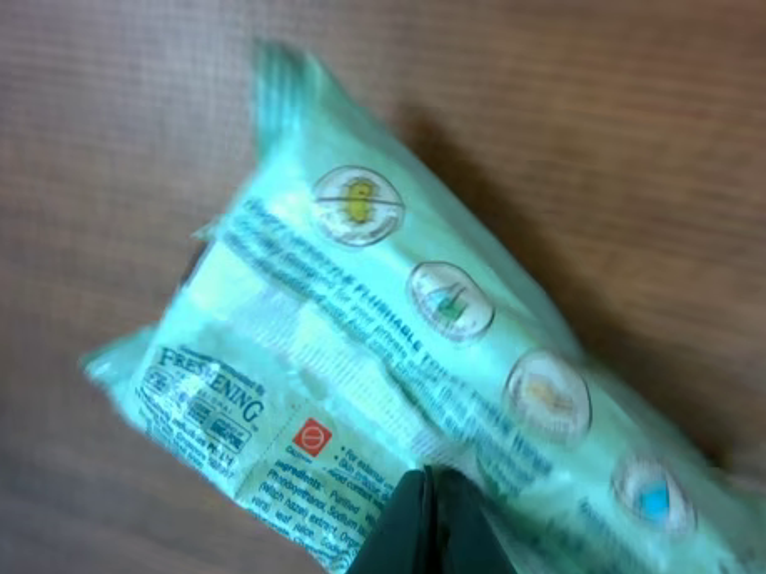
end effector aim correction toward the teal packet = 0 inches left, 1 inch up
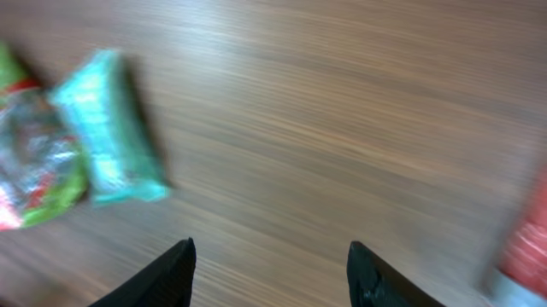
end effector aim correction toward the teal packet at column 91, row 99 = 6 inches left, 1 inch up
